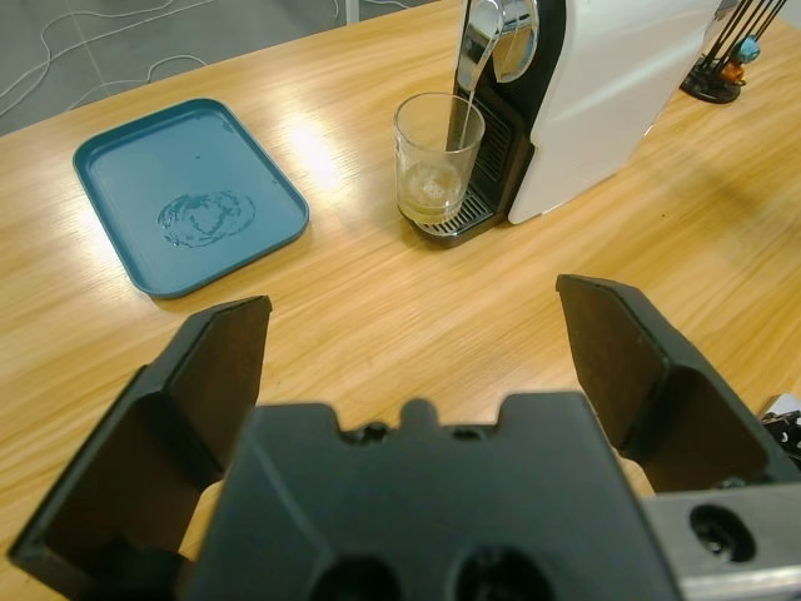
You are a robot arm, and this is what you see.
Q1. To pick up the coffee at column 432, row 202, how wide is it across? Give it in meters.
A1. It's about 0.058m across.

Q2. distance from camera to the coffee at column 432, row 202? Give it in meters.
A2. Its depth is about 0.334m.

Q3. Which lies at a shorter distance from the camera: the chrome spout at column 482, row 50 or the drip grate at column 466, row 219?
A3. The chrome spout is nearer the lens.

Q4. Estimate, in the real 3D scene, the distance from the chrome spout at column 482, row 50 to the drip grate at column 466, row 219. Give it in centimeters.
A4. I'd say 14.3cm.

